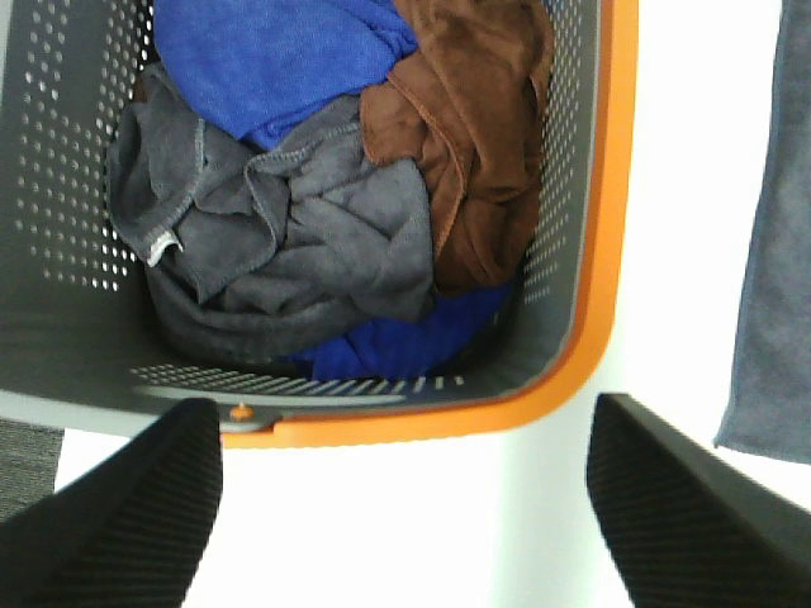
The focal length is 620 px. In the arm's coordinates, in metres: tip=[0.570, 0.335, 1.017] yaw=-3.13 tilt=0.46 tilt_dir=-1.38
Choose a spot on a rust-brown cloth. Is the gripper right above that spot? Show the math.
Rust-brown cloth: at (460, 107)
Where the gripper would land: (429, 367)
Offset right in the image ≈ 0.015 m
Offset up in the image ≈ 0.142 m
Image right, in the arm's axes = (cos(yaw), sin(yaw)) = (cos(-3.13), sin(-3.13)) = (-1.000, -0.012)
Image up, in the arm's axes = (-sin(yaw), cos(yaw)) = (0.012, -1.000)
Move = offset right * image right + offset up * image up = 0.015 * (-1.000, -0.012) + 0.142 * (0.012, -1.000) = (-0.013, -0.142) m
Target = tip + move = (0.570, 0.335) + (-0.013, -0.142) = (0.557, 0.193) m
Length of the move = sqrt((-0.013)^2 + (-0.142)^2) = 0.143 m
Lined up (within 0.02 m)? 0.143 >= 0.02, so no
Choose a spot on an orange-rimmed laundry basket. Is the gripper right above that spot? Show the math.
Orange-rimmed laundry basket: at (85, 361)
Where the gripper would land: (429, 367)
Offset right in the image ≈ -0.159 m
Offset up in the image ≈ 0.005 m
Image right, in the arm's axes = (cos(yaw), sin(yaw)) = (cos(-3.13), sin(-3.13)) = (-1.000, -0.012)
Image up, in the arm's axes = (-sin(yaw), cos(yaw)) = (0.012, -1.000)
Move = offset right * image right + offset up * image up = -0.159 * (-1.000, -0.012) + 0.005 * (0.012, -1.000) = (0.159, -0.003) m
Target = tip + move = (0.570, 0.335) + (0.159, -0.003) = (0.729, 0.332) m
Length of the move = sqrt(0.159^2 + (-0.003)^2) = 0.159 m
Lined up (within 0.02 m)? 0.159 >= 0.02, so no
